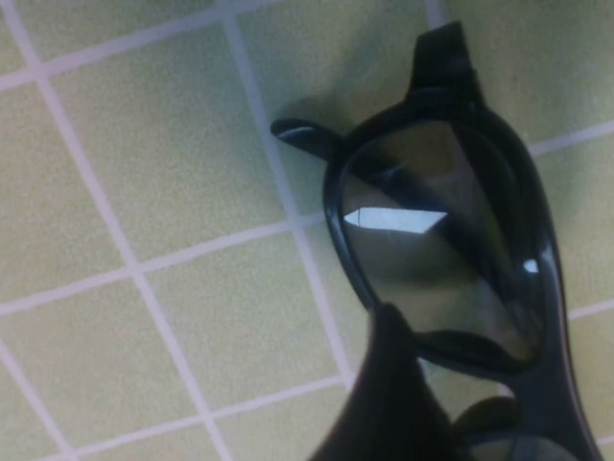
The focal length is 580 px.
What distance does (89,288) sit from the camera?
13.5cm

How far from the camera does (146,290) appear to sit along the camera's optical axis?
0.137 metres

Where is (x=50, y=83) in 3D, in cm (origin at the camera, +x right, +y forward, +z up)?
(-5.0, 11.4, 3.1)

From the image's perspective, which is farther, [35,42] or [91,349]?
[91,349]

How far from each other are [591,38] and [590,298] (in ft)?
0.203

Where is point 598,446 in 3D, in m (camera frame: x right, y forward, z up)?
(0.082, 0.165, -0.057)

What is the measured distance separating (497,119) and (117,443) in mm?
124

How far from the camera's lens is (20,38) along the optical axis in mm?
111

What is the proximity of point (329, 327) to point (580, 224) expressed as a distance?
0.208ft

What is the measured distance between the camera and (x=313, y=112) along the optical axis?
0.396 feet

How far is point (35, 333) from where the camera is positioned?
0.459ft

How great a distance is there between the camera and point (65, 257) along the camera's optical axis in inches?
5.17

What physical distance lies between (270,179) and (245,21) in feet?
0.105

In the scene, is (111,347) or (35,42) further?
(111,347)

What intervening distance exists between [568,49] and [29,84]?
107 millimetres

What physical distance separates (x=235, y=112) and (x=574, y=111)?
0.232 ft

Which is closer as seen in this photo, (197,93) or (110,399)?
(197,93)

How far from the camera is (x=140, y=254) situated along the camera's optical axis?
13.2cm

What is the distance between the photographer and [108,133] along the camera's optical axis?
119 mm

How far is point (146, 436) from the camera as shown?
0.155 metres

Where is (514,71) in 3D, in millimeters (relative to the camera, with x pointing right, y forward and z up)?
(42, 119, 35)
